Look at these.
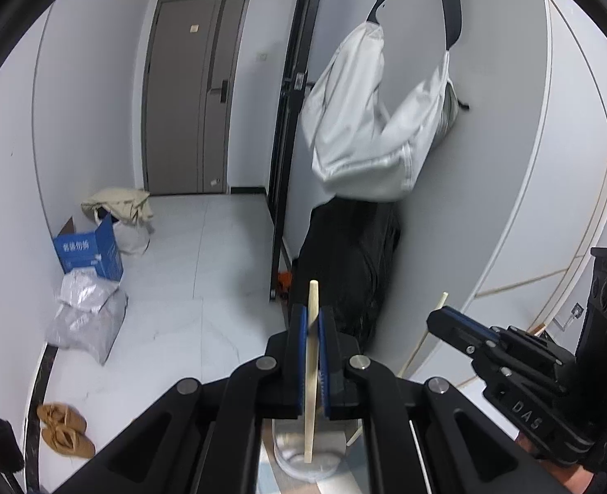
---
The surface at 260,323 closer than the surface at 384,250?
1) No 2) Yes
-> 1
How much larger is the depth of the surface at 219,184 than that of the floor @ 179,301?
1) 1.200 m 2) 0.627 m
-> 1
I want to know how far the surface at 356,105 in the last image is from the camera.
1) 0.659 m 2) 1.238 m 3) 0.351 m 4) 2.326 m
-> 3
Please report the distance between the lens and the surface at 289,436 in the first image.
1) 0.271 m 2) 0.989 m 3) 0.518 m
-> 1
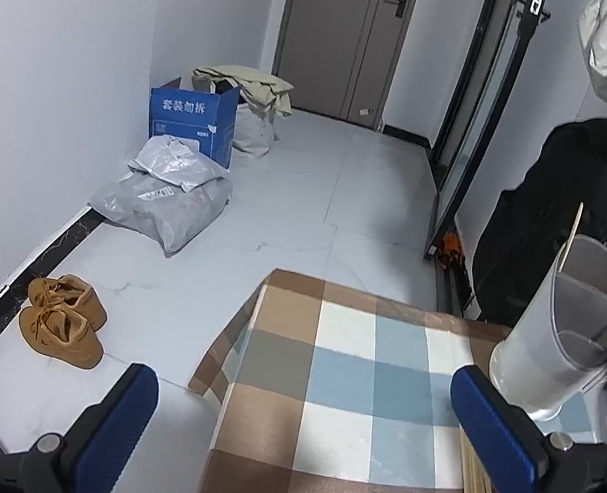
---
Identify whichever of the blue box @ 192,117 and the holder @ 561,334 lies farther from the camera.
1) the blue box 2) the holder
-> 1
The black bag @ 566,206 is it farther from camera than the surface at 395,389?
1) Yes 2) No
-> 1
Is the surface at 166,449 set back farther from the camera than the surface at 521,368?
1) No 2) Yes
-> 2
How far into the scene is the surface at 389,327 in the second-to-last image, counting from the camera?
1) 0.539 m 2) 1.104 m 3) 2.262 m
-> 1
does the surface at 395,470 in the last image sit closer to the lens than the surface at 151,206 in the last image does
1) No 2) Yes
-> 2
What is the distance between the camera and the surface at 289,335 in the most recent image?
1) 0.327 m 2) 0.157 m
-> 1
